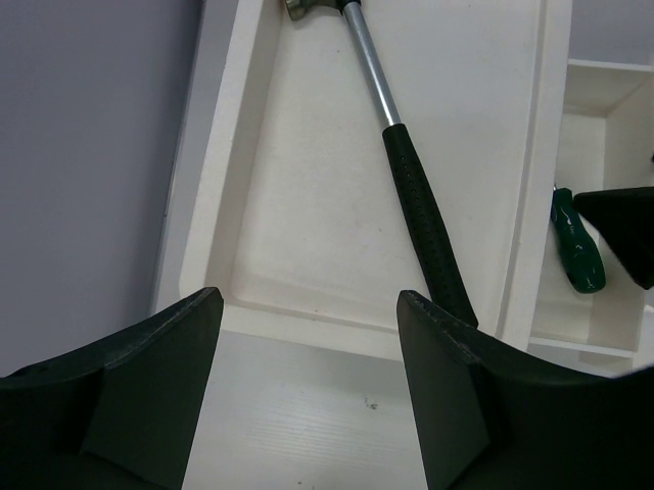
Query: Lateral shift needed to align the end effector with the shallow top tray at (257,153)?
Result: Left by 4 cm
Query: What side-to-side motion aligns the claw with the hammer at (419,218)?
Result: Right by 6 cm
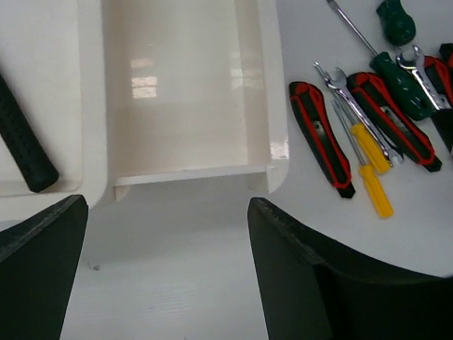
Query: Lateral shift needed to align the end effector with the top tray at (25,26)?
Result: Left by 10 cm
